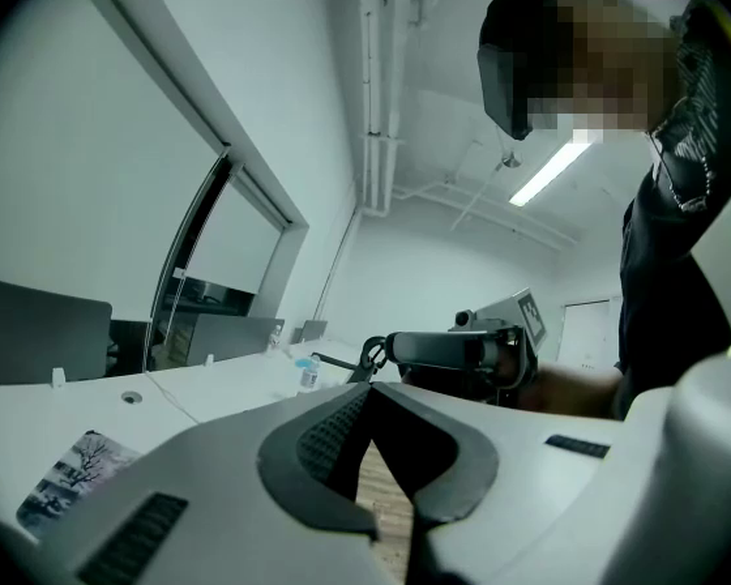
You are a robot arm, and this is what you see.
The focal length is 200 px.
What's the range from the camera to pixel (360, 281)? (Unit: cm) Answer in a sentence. Pixel (360, 281) sits about 243 centimetres away.
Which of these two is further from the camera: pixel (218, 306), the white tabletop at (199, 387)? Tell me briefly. Farther: pixel (218, 306)
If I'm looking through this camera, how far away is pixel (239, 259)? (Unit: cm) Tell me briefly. Roughly 98 centimetres.
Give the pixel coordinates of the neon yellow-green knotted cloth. I don't see the neon yellow-green knotted cloth anywhere in the frame.
